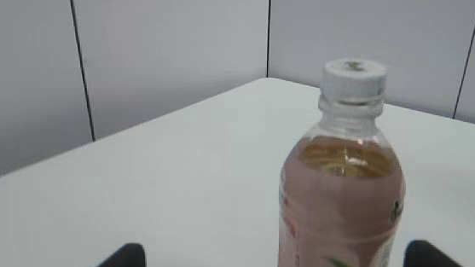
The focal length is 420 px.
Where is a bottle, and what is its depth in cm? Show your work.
Pixel: (342, 177)
Endpoints: (281, 211), (398, 218)
Size in pixels = sqrt((398 - 281)**2 + (218 - 211)**2) = 117 px
Real size ~ 5.7 cm
Distance from the camera = focal length * real size / size in pixels = 420 * 5.7 / 117 = 20.5 cm
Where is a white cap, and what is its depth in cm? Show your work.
Pixel: (353, 82)
Endpoints: (321, 82), (384, 91)
Size in pixels = sqrt((384 - 321)**2 + (91 - 82)**2) = 64 px
Real size ~ 2.8 cm
Distance from the camera = focal length * real size / size in pixels = 420 * 2.8 / 64 = 18.4 cm
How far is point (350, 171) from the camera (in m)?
0.192
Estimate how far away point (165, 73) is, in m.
0.712
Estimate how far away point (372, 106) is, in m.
0.190
